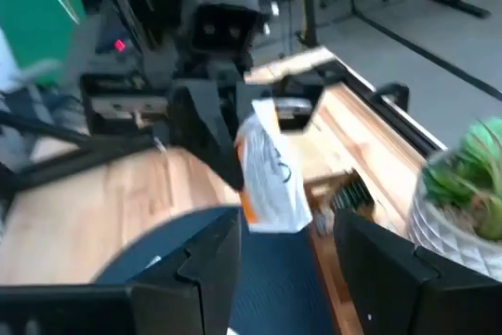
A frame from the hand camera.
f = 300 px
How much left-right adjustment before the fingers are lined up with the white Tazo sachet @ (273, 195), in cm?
left by 0.5
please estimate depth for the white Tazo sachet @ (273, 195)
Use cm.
15.4
